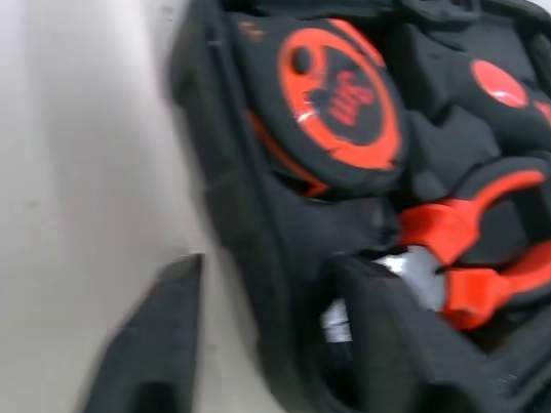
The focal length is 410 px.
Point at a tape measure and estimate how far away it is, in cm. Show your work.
Position in the image: (325, 105)
Opposite edges: (305, 21), (346, 196)
Size in pixels = √((346 - 305)² + (196 - 21)²) = 180 px
Actual size ≈ 5.2 cm
Depth = focal length × actual size / size in pixels = 410 × 5.2 / 180 = 11.8 cm
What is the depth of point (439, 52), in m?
0.151
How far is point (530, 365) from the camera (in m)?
0.125
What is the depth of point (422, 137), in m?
0.135
